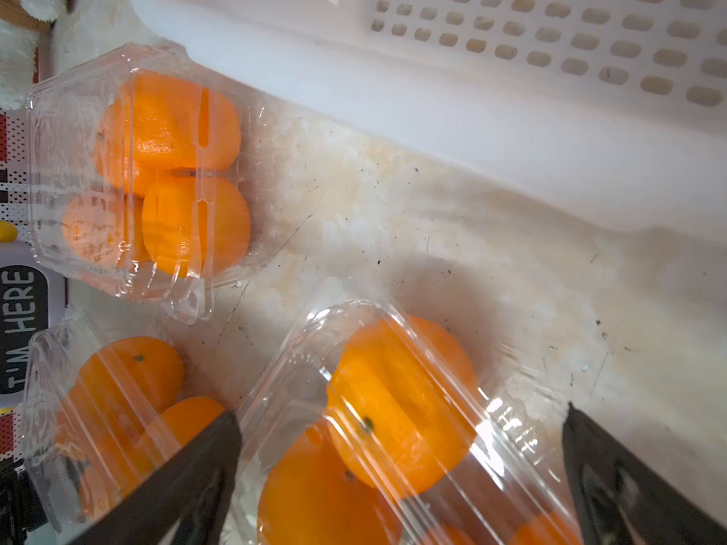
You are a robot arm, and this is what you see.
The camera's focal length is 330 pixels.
Is the direct distance between the orange at (388, 396) and the gripper's fingertips over 0.098 m?
A) No
B) Yes
A) No

Which way, left or right, should the white perforated plastic basket at (649, 90) be dragged across the image to reach the orange at (388, 396)?
A) right
B) left
B) left

Which way must the white perforated plastic basket at (649, 90) move to reach the container at (152, 220), left or right?
A) left
B) right
A) left

The orange at (388, 396) is fixed. To meet it, should the container at (152, 220) go farther from the camera or closer to the camera? Select one of those two.
A) closer
B) farther
A) closer

On screen, must the orange at (388, 396) move down or up to reach the white perforated plastic basket at (649, 90)?
A) down
B) up
B) up

